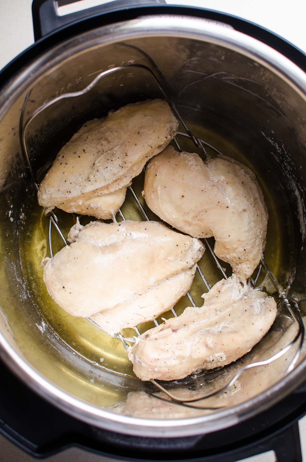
**Question:** Out of point <238, 39> and point <260, 0>, which one is the farther away?
**Answer:** point <260, 0>

**Question:** How far into the scene is the chicken breast with black pepper located at <122, 271>, counting from the camera? (in centimetres)
**Answer:** 33.9

**Question:** Which is further into the scene, point <12, 269> or point <233, 31>?
**Answer:** point <12, 269>

**Question:** How far is it from point <233, 31> over to the chicken breast with black pepper located at <122, 271>? (in centimetres)
**Answer:** 19.5

